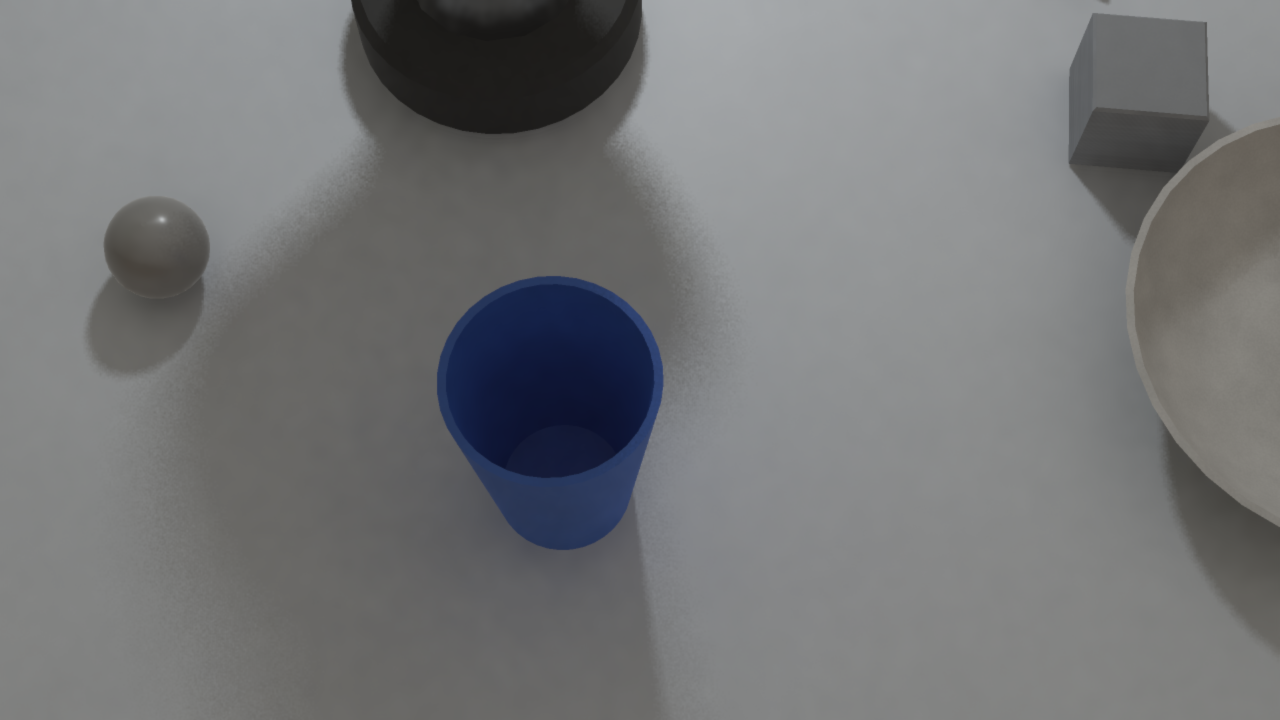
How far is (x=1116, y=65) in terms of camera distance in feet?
2.272

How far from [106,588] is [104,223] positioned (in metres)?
0.151

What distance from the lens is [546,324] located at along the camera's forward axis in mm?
611

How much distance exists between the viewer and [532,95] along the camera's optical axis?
70.4cm

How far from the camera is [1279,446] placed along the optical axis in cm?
67.6

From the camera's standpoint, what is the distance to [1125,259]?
2.331 ft

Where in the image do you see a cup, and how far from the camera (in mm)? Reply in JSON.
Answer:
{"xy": [553, 404], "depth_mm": 664}

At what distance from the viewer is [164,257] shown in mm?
673

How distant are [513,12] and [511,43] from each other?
1.8cm

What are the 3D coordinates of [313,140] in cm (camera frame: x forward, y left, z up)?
(73.1, 13.3, 9.0)

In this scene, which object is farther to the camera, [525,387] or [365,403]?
[365,403]

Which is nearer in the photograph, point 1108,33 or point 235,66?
point 1108,33

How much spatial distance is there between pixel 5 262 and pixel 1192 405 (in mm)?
465

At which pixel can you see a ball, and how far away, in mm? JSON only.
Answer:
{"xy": [156, 247], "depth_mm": 672}

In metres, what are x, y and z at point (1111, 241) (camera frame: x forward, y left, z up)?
(0.713, -0.188, 0.047)

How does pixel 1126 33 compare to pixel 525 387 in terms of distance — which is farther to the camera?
pixel 1126 33

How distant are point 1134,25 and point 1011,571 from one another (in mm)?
220

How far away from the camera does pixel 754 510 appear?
67.1 centimetres

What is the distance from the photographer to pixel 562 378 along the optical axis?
0.646 metres
